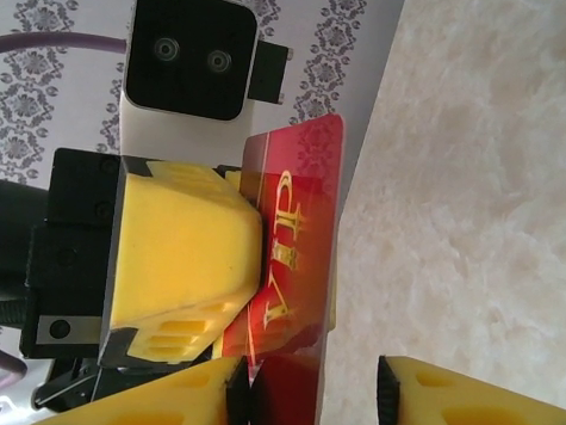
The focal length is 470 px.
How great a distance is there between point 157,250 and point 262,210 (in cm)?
2.2

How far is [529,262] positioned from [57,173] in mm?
349

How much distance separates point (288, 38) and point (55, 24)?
1.080ft

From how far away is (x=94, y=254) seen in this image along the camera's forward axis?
0.513ft

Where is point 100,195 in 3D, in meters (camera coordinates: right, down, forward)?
(-0.059, -0.006, 0.156)

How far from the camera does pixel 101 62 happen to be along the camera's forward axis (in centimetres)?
66.9

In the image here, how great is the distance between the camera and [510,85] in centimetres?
43.3

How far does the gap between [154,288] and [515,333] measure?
1.157 ft

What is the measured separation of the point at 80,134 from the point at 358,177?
0.407 m

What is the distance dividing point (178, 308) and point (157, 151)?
91mm

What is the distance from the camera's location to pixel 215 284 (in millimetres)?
92

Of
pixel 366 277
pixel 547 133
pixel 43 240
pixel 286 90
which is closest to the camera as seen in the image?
pixel 43 240

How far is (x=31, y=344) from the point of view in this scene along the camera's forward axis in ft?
0.507

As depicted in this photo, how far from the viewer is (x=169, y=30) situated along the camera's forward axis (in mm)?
161

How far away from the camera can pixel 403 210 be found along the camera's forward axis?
0.568 meters

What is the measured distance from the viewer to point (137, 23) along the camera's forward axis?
0.517 feet

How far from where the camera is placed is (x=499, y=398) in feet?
0.230

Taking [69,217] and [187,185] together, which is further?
[69,217]

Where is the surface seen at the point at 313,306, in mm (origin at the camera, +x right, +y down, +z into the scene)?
(5, 15, 76)

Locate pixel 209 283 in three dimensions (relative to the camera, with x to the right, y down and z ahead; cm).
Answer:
(-1.4, 1.4, 9.3)

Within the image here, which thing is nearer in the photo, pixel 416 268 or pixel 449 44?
pixel 416 268

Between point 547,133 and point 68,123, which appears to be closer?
point 547,133

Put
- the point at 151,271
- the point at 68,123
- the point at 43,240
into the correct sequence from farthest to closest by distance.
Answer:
the point at 68,123, the point at 43,240, the point at 151,271
